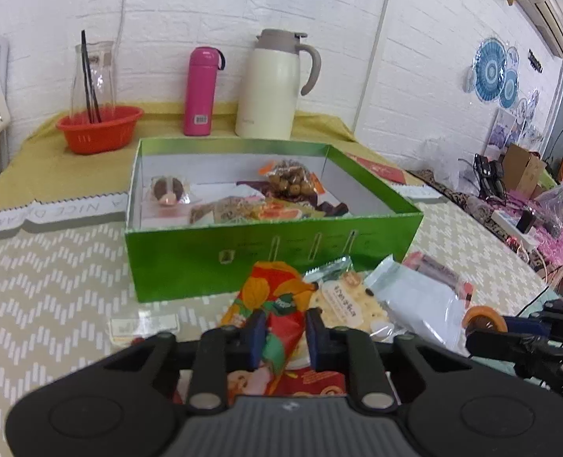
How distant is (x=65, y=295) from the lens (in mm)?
196

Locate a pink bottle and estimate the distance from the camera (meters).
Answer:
(201, 92), 0.556 meters

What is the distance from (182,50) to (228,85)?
14.4 centimetres

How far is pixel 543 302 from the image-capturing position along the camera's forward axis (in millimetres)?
302

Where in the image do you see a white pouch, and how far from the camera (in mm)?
(414, 297), 237 mm

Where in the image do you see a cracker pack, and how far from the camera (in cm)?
(341,305), 22.6 cm

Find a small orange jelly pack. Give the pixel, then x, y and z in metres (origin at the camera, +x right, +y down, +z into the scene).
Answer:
[483, 317], at (0.125, 0.054, 0.145)

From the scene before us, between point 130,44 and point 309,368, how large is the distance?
2.240 feet

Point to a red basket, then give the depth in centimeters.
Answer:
(98, 130), 41.5 centimeters

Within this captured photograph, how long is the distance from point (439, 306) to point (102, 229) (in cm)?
34.8

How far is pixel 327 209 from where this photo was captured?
0.338m

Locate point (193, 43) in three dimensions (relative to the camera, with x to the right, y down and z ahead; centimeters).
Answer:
(-20.2, -41.8, 54.7)

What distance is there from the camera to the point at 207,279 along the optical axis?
222 mm

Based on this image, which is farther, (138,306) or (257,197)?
(257,197)

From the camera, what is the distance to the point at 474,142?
1121mm

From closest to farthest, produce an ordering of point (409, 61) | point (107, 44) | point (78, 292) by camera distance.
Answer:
point (78, 292), point (107, 44), point (409, 61)

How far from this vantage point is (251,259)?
0.227 metres

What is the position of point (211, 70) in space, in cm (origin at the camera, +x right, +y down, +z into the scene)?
(-14.7, -33.1, 54.0)

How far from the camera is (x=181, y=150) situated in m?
0.357

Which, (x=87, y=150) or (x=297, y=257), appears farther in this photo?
(x=87, y=150)

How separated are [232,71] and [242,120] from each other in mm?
135

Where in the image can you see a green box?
(268,254)

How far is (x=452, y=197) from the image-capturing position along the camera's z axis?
813 millimetres
